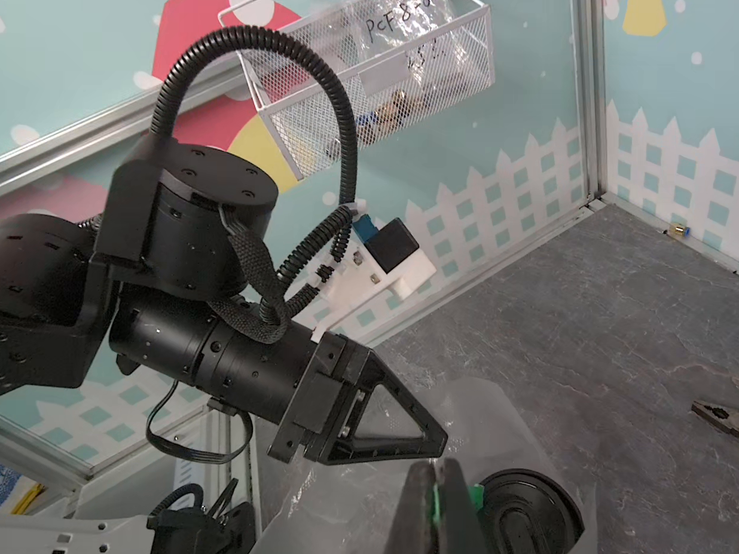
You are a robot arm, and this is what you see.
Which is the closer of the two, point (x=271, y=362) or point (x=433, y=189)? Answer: point (x=271, y=362)
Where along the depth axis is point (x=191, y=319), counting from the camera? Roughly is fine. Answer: 25 centimeters
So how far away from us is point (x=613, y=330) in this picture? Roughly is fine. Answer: 51 centimeters
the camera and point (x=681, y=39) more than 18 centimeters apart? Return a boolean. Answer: true
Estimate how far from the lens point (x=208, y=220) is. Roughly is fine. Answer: 21 centimeters
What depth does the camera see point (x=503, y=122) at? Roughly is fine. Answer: 64 centimeters
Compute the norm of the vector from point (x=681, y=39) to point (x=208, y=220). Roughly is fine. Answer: 61 centimeters
